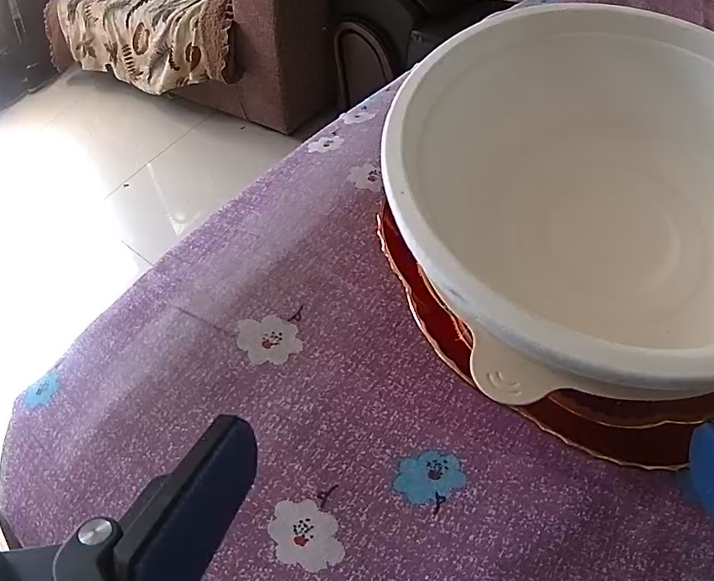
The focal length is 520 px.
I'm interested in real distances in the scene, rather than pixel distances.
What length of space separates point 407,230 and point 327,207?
4.63 inches

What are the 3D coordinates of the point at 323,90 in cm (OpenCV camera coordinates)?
(-12.2, -60.0, 149.2)

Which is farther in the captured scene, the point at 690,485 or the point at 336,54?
the point at 336,54

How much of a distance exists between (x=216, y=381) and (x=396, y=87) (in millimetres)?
218

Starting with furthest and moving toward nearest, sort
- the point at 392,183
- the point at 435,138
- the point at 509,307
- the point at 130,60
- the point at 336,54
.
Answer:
the point at 130,60, the point at 336,54, the point at 435,138, the point at 392,183, the point at 509,307

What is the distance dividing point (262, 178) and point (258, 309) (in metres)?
0.091

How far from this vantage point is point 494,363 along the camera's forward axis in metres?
0.127

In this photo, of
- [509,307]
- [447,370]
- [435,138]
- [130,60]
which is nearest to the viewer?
[509,307]

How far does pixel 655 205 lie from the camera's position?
16.8 centimetres

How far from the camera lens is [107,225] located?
142.6cm

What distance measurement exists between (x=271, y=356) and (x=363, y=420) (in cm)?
4.4

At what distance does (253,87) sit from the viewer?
56.80 inches

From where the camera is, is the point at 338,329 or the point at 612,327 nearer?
the point at 612,327

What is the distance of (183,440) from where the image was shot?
0.567ft

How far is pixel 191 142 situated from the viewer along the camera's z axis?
161.1cm

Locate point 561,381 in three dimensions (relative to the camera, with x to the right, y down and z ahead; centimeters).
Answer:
(4.9, 2.3, 11.8)

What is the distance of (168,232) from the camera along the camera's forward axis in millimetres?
1379

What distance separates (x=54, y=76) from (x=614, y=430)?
2.812 m

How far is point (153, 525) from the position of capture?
7.6 centimetres

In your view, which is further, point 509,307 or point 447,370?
point 447,370

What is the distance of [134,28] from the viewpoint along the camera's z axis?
1546 mm

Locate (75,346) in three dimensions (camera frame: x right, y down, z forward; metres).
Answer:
(-0.131, 0.026, 0.211)

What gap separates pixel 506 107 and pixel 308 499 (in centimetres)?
15.2
